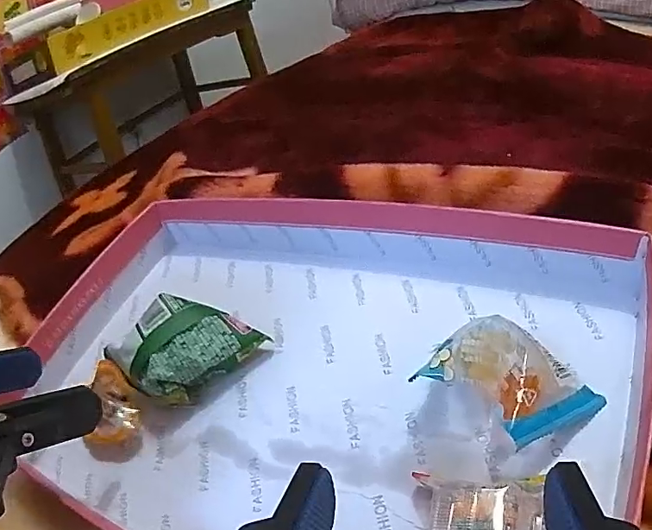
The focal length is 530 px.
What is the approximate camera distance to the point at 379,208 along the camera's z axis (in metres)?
0.25

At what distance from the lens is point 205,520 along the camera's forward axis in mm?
180

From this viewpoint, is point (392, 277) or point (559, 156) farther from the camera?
point (559, 156)

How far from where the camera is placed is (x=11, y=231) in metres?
1.27

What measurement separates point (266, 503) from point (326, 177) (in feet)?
0.63

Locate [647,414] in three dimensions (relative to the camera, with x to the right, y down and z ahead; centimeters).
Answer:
(9.4, 4.3, 13.1)

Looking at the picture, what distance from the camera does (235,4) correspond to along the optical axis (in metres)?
1.32

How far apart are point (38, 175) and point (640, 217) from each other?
148.0 cm

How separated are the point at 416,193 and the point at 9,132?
4.486 ft

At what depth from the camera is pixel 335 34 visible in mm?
2349

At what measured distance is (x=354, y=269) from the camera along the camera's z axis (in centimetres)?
26.4

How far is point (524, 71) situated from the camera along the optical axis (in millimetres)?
489

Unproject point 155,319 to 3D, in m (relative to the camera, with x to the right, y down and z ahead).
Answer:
(-0.074, 0.021, 0.221)

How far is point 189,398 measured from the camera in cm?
22.0

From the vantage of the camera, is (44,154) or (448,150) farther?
(44,154)

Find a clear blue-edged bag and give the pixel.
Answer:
(510,389)

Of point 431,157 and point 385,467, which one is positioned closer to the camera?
point 385,467
